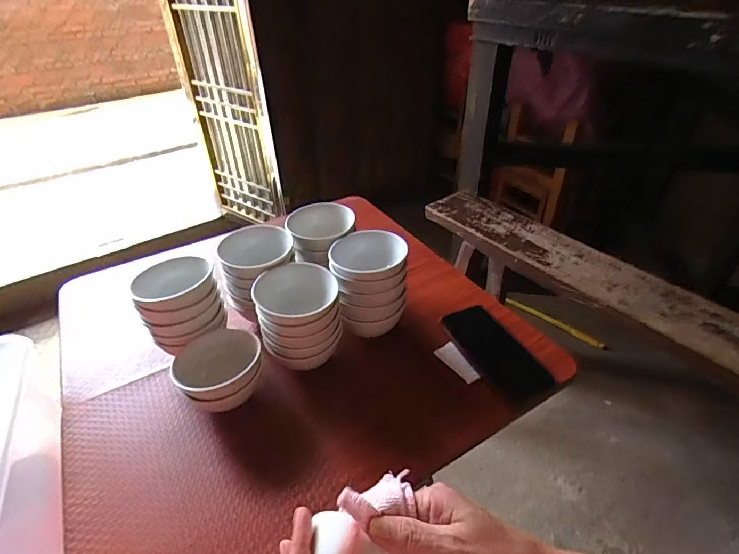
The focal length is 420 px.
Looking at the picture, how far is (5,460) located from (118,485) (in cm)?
10.2

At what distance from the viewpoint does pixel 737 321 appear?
0.628m

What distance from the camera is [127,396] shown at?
20.68 inches

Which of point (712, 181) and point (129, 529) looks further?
point (712, 181)

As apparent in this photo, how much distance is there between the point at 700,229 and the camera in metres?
1.277

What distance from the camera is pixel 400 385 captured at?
20.59 inches

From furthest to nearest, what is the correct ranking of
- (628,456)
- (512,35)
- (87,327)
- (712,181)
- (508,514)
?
(712,181), (628,456), (508,514), (512,35), (87,327)

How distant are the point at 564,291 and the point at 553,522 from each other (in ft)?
1.771

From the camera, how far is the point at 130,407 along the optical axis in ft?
1.687

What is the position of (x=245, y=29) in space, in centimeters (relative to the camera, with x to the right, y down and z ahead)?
(-34.1, -68.0, 115.9)

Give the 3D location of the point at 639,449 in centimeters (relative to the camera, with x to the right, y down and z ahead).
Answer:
(65.7, 42.0, 102.8)

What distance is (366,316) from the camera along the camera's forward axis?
0.535m

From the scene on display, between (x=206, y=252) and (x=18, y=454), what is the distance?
0.389 meters

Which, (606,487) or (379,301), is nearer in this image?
(379,301)

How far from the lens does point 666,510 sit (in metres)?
0.912

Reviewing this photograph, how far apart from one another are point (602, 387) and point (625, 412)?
0.082m

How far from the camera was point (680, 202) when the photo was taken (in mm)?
1199

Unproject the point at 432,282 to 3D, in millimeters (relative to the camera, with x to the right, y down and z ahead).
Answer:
(101, 8, 675)

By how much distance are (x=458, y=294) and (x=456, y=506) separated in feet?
1.269

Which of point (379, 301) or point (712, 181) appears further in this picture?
point (712, 181)

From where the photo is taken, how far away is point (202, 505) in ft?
1.369

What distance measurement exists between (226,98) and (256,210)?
15.42 inches

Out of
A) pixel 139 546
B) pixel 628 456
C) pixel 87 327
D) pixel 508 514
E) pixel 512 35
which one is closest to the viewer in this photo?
pixel 139 546
